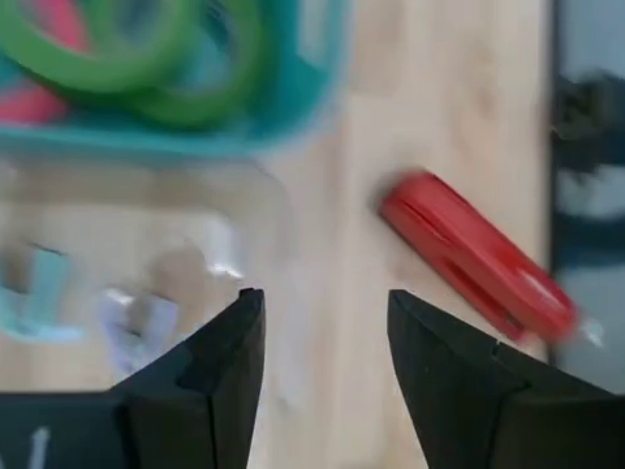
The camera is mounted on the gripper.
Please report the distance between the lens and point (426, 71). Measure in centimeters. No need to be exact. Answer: 36cm, roughly.
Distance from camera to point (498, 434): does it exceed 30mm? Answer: yep
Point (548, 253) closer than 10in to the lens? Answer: nope
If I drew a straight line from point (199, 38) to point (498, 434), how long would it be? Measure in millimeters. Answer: About 304mm apart.
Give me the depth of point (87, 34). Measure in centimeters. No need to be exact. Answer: Approximately 25cm.
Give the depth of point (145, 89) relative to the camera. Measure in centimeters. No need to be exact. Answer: About 25cm.
